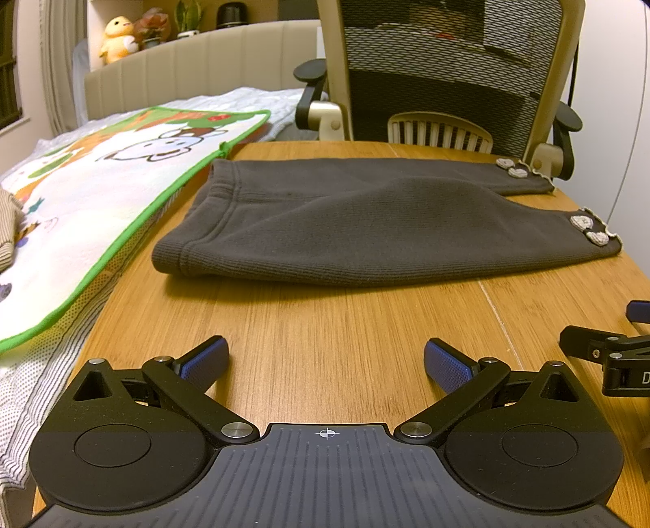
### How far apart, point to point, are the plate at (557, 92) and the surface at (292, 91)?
This photo doesn't show any plate.

